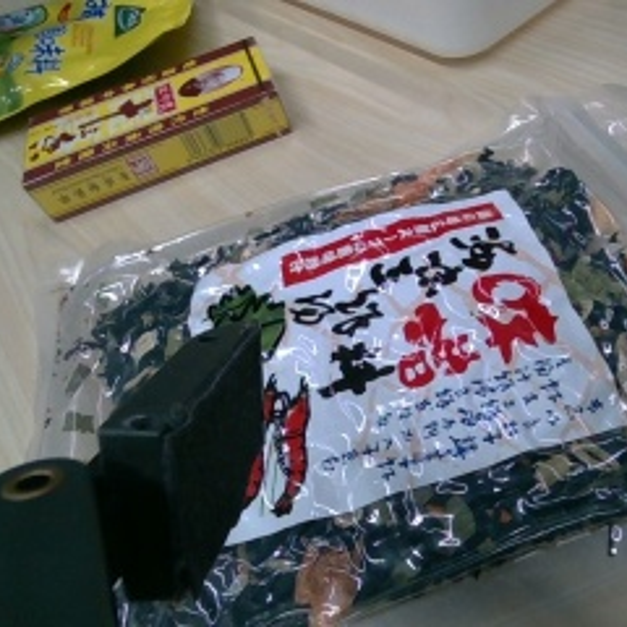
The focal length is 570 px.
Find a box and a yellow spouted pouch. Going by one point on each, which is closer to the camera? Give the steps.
Box: pixel (197, 111), depth ≈ 25.8 cm
Yellow spouted pouch: pixel (24, 56), depth ≈ 33.3 cm
Comparison: 25.8 < 33.3
Closer: box
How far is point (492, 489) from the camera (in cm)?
14.1
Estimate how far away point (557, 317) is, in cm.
16.5
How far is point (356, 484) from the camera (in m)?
0.15
